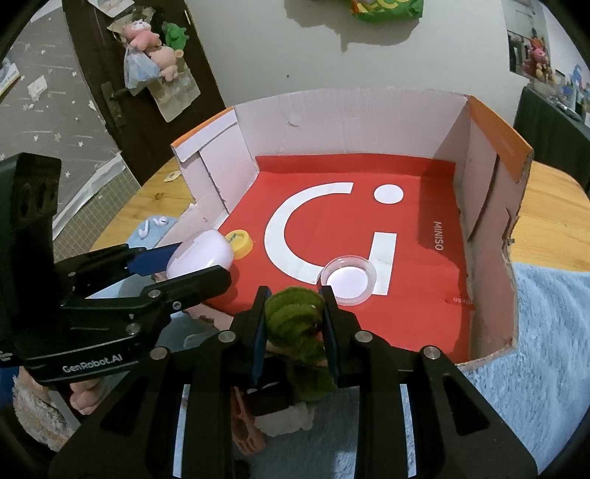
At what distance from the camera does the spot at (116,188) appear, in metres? 0.803
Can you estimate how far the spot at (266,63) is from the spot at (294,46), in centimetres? 21.1
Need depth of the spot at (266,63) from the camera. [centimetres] 103.6
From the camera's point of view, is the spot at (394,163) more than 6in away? yes
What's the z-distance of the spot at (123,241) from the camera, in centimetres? 33.0
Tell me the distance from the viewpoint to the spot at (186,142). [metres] 0.201
